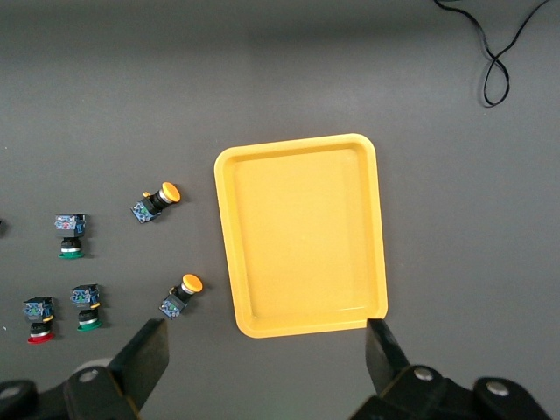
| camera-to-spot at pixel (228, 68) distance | 22.4 inches |
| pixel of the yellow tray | (229, 246) |
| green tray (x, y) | No green tray visible |
